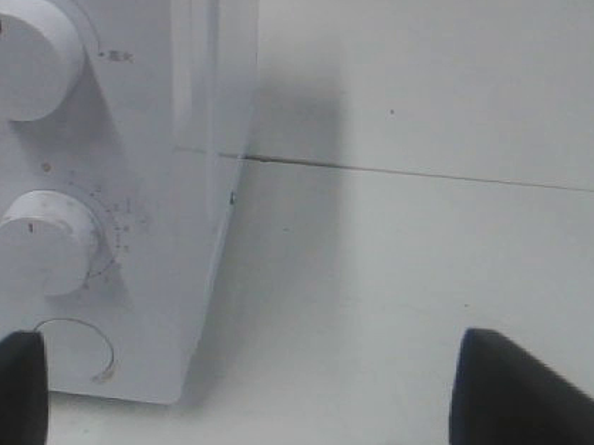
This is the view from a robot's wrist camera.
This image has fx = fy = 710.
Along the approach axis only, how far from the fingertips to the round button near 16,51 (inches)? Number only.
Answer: 4.6
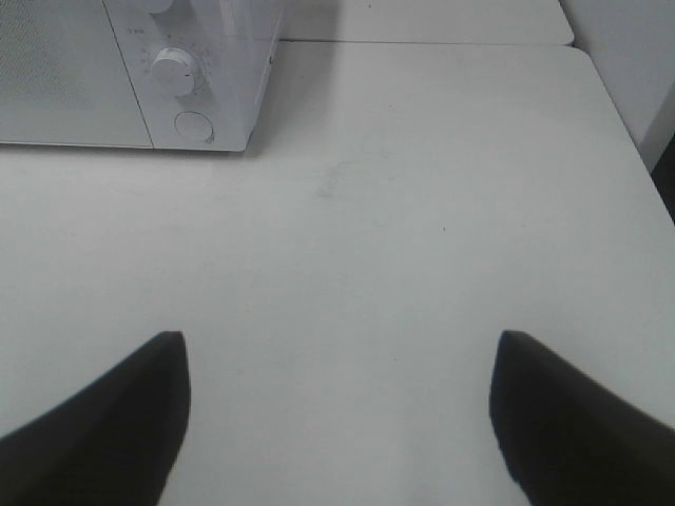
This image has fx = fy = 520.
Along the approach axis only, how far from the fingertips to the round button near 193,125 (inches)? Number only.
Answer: 16.0
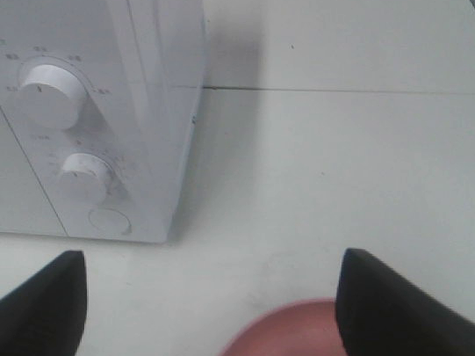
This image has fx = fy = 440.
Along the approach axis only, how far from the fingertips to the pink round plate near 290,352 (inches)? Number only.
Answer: 6.4
